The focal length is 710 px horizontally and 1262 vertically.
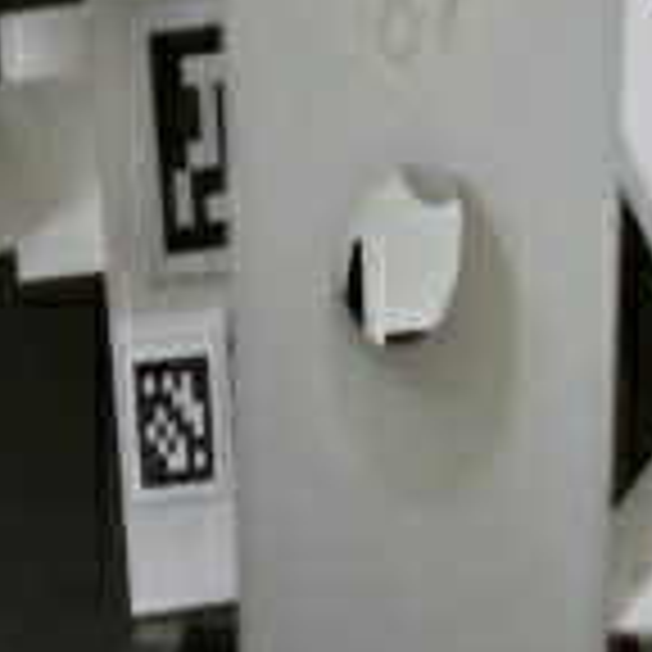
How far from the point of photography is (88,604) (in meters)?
0.237

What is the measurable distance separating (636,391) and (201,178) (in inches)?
5.96

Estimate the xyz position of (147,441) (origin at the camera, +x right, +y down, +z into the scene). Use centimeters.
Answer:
(-4.8, 1.7, 19.5)

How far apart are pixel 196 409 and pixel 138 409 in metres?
0.016

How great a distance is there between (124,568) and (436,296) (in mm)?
116

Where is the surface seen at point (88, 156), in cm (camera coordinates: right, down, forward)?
(-4.4, -1.8, 13.5)

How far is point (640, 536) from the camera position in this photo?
0.202 m

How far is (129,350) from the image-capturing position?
0.633 ft

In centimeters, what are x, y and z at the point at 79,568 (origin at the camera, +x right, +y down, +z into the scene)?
(-7.9, 4.4, 23.6)

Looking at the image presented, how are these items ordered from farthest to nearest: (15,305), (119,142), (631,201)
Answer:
(15,305) > (631,201) > (119,142)

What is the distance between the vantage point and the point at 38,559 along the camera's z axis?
0.237m

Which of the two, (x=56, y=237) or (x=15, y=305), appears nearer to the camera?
(x=56, y=237)

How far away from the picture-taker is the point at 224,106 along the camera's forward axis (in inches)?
4.49

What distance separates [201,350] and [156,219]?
0.077m

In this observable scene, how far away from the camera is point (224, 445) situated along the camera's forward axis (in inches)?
7.66

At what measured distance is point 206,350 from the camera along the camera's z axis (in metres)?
0.192

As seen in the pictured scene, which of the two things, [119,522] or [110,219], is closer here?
[110,219]

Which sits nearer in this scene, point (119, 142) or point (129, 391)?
point (119, 142)

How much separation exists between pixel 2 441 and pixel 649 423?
0.661 ft

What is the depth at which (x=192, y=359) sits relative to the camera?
0.192 meters

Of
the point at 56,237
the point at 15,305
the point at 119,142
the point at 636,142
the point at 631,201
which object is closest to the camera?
the point at 119,142

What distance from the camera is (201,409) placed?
19.3 centimetres

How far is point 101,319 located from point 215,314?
52 millimetres
